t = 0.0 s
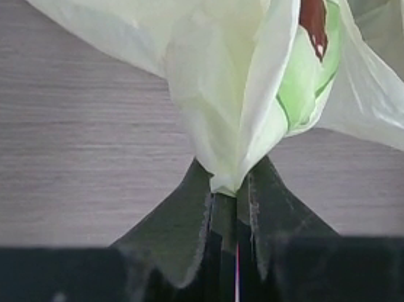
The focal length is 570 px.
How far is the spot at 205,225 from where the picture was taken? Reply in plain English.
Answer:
The depth is 9.0 cm.
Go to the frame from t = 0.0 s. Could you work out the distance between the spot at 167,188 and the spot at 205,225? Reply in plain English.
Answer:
My estimate is 33.2 cm.
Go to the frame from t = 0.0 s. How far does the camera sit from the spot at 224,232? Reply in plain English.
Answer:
Estimated at 9.1 cm.
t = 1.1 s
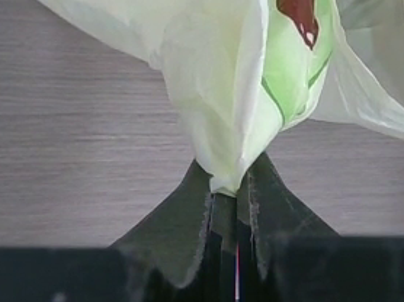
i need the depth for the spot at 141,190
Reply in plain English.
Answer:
Depth: 41.7 cm.
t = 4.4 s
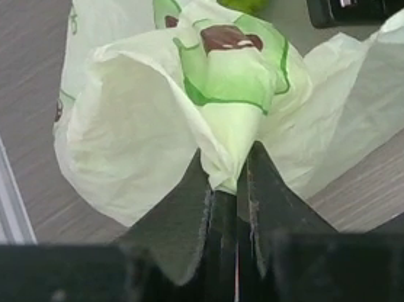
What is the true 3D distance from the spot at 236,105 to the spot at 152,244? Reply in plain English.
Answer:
I get 5.8 cm.
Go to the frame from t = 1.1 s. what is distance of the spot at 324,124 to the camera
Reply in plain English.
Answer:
Close to 43.7 cm.
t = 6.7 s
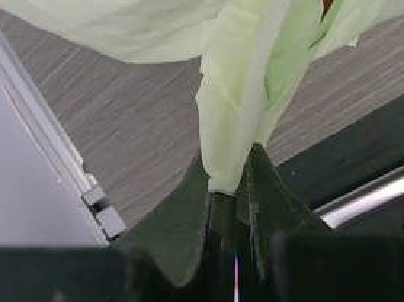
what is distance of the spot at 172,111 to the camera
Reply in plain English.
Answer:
It's about 37.8 cm away.
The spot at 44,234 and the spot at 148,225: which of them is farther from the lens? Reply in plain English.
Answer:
The spot at 44,234 is the more distant one.
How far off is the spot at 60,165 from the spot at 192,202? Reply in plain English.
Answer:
Close to 39.7 cm.
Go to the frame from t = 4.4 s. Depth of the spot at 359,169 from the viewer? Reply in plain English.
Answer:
About 42.9 cm.
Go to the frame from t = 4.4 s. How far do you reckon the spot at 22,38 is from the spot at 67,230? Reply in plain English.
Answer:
Roughly 19.3 cm.
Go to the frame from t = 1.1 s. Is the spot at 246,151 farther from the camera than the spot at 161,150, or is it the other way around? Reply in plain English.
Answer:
The spot at 161,150 is the more distant one.
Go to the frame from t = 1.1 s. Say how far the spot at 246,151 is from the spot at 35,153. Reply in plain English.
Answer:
My estimate is 30.4 cm.
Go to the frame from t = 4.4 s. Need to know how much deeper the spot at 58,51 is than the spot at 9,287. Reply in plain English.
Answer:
Depth difference is 50.9 cm.
